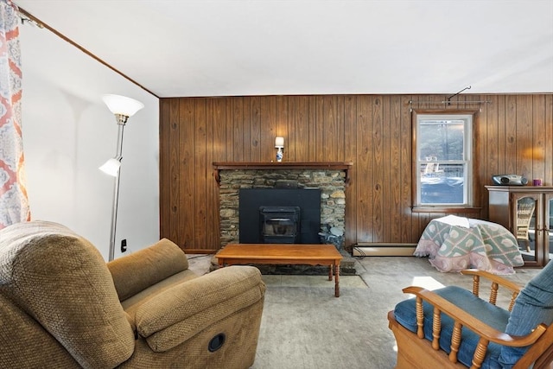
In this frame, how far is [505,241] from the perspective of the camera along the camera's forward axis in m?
2.93

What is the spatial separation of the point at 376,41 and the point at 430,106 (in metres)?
1.96

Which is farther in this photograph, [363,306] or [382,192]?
[382,192]

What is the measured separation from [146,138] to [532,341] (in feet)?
12.6

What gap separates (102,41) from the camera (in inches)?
86.1

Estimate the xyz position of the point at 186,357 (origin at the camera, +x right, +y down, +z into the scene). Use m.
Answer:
(-0.38, 0.72, 1.03)

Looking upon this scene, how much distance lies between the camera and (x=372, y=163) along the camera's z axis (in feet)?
11.9

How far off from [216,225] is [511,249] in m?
3.75

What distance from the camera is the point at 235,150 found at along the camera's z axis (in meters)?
3.68

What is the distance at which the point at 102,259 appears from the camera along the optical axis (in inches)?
34.4

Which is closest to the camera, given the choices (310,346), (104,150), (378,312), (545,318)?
(545,318)

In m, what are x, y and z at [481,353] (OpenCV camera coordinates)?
(0.83, 0.68, 1.00)

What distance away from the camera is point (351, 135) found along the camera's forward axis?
3.64 meters

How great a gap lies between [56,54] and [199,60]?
1162 mm

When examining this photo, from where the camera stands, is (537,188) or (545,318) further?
(537,188)

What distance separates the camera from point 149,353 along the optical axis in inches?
36.7

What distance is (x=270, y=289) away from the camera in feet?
8.38

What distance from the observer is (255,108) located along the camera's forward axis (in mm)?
3646

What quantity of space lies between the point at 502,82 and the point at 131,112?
4.30 meters

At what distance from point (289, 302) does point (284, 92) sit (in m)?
2.68

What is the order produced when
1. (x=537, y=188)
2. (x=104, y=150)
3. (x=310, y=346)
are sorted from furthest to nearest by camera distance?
(x=537, y=188) > (x=104, y=150) > (x=310, y=346)

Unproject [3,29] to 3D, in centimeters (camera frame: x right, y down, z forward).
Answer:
(-173, -98, 156)

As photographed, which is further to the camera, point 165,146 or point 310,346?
point 165,146
